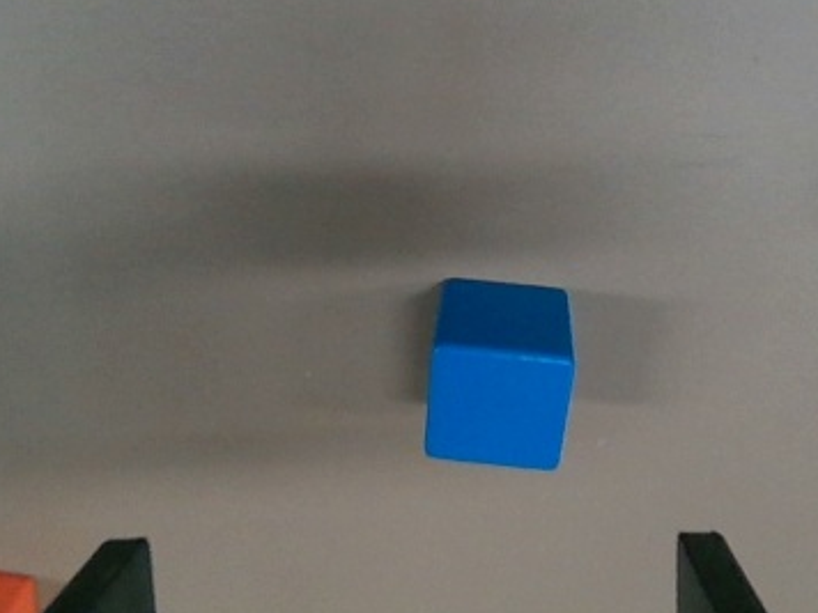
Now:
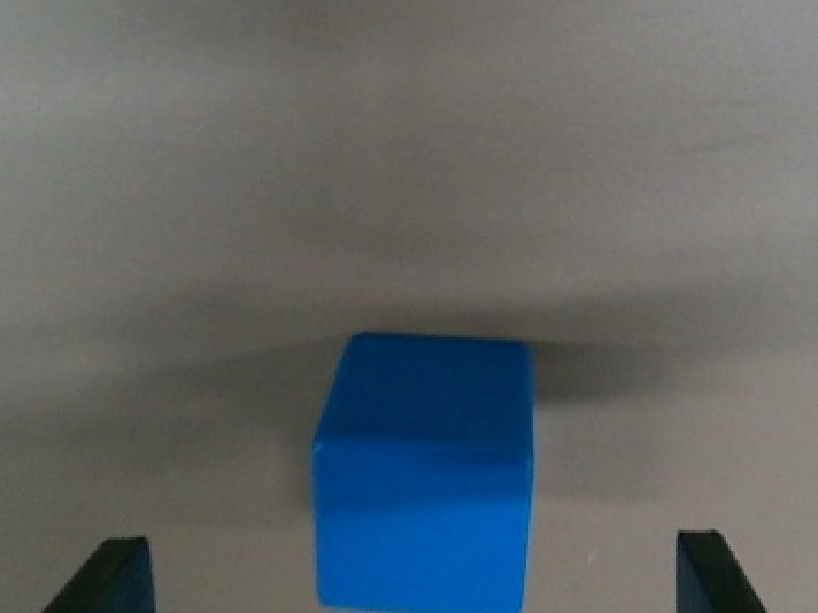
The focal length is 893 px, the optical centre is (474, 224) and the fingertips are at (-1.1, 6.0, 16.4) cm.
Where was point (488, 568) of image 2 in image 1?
[541, 432]
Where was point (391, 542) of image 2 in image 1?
[476, 414]
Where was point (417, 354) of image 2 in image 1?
[491, 292]
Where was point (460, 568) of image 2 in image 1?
[522, 432]
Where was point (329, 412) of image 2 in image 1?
[437, 327]
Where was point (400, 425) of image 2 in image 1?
[486, 337]
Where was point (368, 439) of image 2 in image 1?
[466, 345]
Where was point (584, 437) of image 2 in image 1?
[605, 355]
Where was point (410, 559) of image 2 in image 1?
[488, 425]
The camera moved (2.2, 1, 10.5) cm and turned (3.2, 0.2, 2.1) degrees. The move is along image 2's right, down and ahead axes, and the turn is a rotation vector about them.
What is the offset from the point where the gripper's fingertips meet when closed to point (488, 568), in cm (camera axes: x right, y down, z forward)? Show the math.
Same point in image 1: (541, 432)
Lens distortion: small
With the camera's turn undone = (541, 432) rotated by (-3.2, -0.2, -2.1) degrees = (547, 483)
Shift in y = 483 − 568 = -85 px
Pixels from centre = 483 − 224 = 259 px
Depth = (focal length × move down − pixels from centre × move ahead) / shift = (893 × 1 − 259 × 10.5) / (-85) = (893 − 2719.5) / (-85) = -1826.5 / (-85) = 21.5 cm
Right of the camera = (x − centre x) × depth / focal length = (488 − 474) × 21.5 / 893 = 0.3 cm
Down from the camera = (y − centre y) × depth / focal length = (568 − 224) × 21.5 / 893 = 8.3 cm
Offset = (right, down, depth) − fingertips = (0.3, 8.3, 21.5) − (-1.1, 6.0, 16.4) = (1.4, 2.3, 5.1) cm
Between the fingers? no
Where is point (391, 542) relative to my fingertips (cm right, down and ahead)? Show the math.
Same point in image 1: (476, 414)
Lens distortion: small
With the camera's turn undone = (476, 414) rotated by (-3.2, -0.2, -2.1) degrees = (481, 467)
Shift in x = 481 − 391 = 90 px
Pixels from centre = 481 − 474 = 7 px
Depth = (focal length × move right − pixels from centre × move ahead) / shift = (893 × 2.2 − 7 × 10.5) / 90 = (1964.6 − 73.5) / 90 = 1891.1 / 90 = 21.0 cm
Right of the camera = (x − centre x) × depth / focal length = (391 − 474) × 21.0 / 893 = -2.0 cm
Down from the camera = (y − centre y) × depth / focal length = (542 − 224) × 21.0 / 893 = 7.5 cm
Offset = (right, down, depth) − fingertips = (-2.0, 7.5, 21.0) − (-1.1, 6.0, 16.4) = (-0.9, 1.5, 4.6) cm
Between the fingers? no
